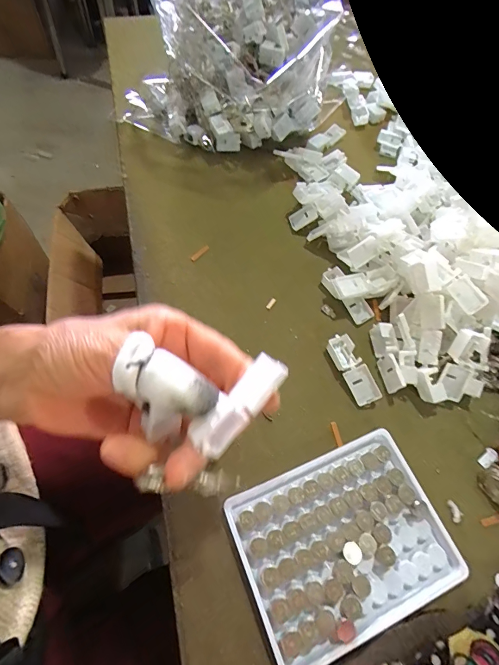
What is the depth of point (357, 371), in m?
0.29
